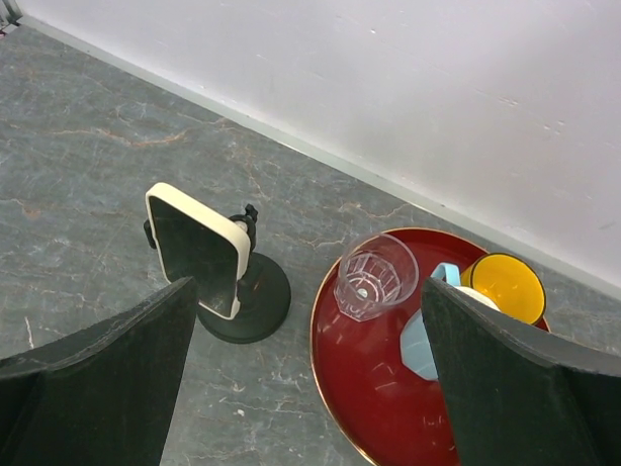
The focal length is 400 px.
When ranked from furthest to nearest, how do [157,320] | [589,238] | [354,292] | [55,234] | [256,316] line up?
[589,238] → [55,234] → [256,316] → [354,292] → [157,320]

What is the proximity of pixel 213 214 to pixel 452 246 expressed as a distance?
0.386 metres

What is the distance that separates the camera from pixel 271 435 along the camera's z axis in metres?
0.408

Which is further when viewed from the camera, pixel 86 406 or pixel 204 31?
pixel 204 31

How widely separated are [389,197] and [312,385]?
0.938 feet

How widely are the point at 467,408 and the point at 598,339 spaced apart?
54.1 centimetres

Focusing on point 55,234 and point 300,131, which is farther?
point 300,131

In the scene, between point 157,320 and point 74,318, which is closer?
point 157,320

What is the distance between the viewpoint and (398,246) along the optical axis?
0.438m

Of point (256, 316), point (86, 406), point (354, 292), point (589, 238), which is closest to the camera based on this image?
point (86, 406)

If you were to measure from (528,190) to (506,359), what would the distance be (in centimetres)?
50.3

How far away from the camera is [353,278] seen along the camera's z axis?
1.616 feet

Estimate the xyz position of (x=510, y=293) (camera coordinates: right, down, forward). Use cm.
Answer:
(23.7, 7.2, 46.3)

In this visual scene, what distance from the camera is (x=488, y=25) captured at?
38.9 cm

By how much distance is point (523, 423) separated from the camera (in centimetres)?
7.8

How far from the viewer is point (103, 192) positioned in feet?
1.688

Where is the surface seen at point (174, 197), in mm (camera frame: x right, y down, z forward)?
(-86, -22, 249)

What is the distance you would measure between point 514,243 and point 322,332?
0.328m

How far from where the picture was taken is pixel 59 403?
0.225 ft

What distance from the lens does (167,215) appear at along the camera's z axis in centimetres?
26.1

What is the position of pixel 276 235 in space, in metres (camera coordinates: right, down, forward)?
(-0.044, 0.003, 0.521)

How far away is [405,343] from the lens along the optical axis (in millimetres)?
426

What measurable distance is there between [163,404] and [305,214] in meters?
0.436
